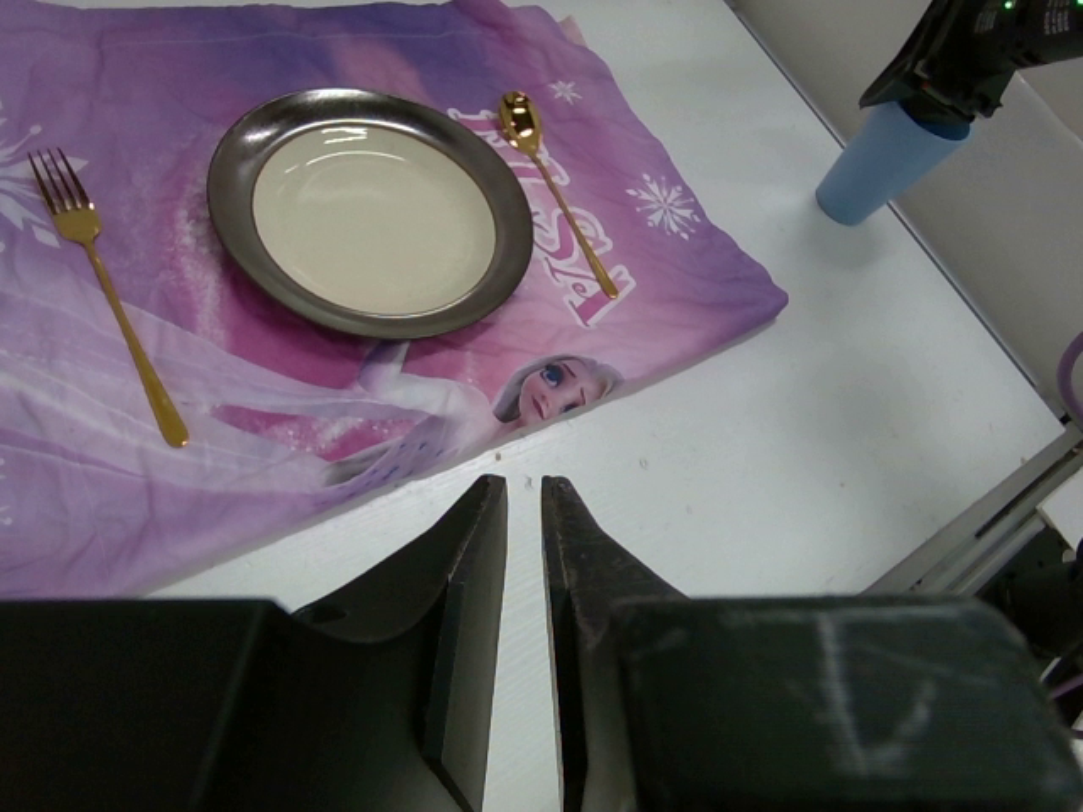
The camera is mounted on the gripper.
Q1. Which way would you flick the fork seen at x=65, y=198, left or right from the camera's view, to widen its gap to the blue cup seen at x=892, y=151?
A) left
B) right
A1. A)

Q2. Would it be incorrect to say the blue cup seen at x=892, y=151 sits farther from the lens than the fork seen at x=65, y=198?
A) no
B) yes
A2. A)

